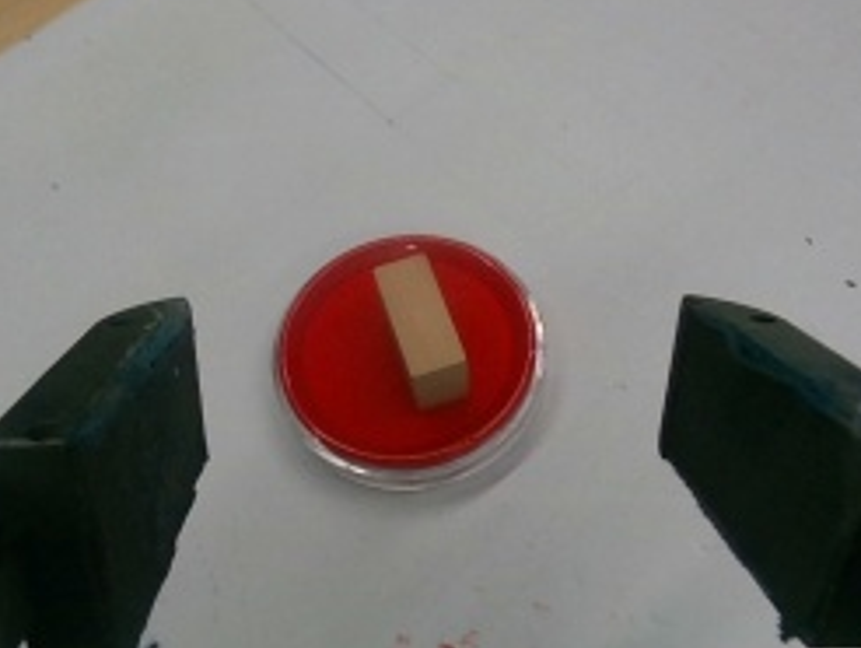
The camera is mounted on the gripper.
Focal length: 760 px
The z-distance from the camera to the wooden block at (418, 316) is 0.199 metres.
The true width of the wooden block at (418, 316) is 0.014 metres.
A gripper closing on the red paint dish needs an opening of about 0.076 metres.
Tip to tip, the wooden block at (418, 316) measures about 0.041 metres.
